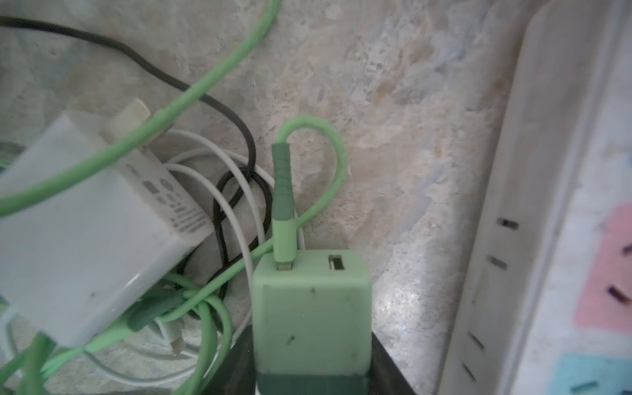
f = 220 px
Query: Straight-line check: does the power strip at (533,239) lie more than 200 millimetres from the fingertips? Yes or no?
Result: No.
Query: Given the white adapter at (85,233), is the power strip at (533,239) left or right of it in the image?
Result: Right.
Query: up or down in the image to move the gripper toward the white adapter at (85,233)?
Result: Up.
